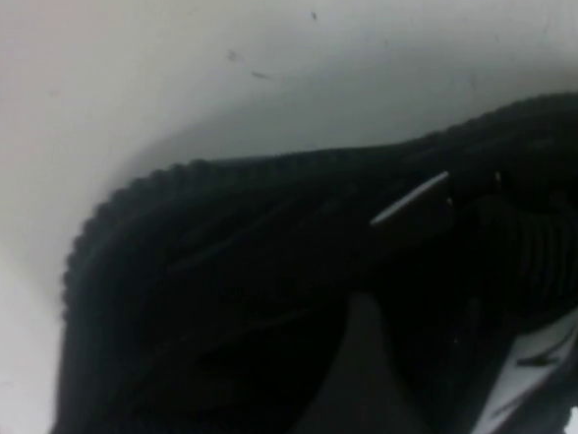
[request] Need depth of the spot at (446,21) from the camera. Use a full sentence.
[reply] The spot at (446,21) has a depth from the camera of 21.3 centimeters.
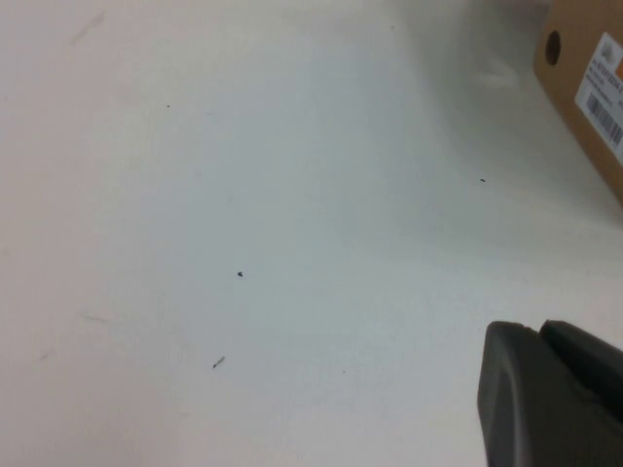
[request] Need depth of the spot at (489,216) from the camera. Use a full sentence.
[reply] The spot at (489,216) has a depth from the camera of 33.4 centimeters.
